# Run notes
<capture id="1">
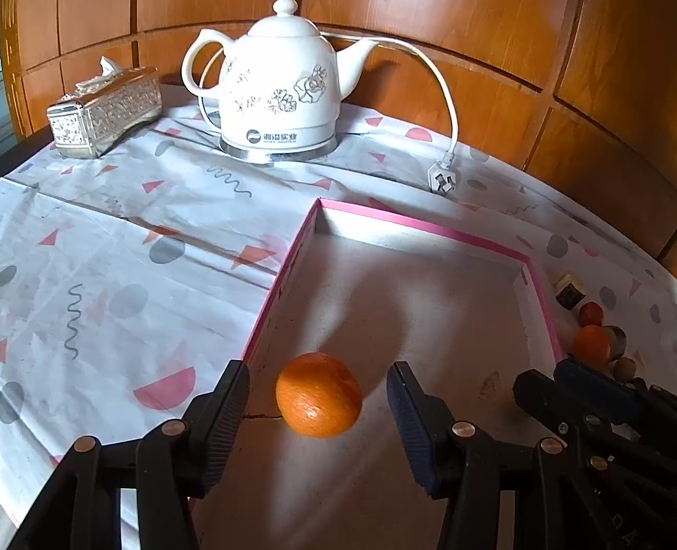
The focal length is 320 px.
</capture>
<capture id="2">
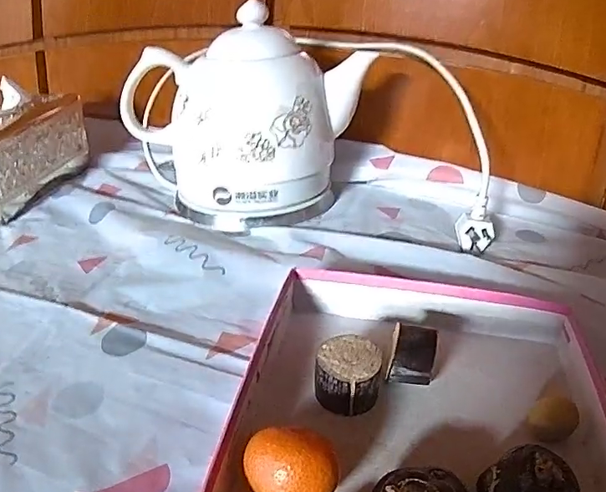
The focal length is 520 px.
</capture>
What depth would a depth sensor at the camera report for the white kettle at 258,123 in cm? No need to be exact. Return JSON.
{"answer_cm": 41}
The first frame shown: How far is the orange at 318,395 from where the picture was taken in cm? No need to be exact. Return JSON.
{"answer_cm": 12}
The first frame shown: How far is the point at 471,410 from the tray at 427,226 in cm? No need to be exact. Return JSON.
{"answer_cm": 14}
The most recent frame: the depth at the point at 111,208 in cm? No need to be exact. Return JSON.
{"answer_cm": 47}
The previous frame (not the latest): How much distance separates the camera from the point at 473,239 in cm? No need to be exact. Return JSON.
{"answer_cm": 24}
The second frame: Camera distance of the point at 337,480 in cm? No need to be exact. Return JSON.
{"answer_cm": 20}
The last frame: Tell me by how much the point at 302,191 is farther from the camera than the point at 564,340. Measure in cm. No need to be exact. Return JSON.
{"answer_cm": 16}
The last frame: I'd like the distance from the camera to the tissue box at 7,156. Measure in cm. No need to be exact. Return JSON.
{"answer_cm": 47}
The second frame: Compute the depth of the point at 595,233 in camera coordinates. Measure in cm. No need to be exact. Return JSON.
{"answer_cm": 48}
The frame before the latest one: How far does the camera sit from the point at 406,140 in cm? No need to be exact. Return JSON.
{"answer_cm": 40}
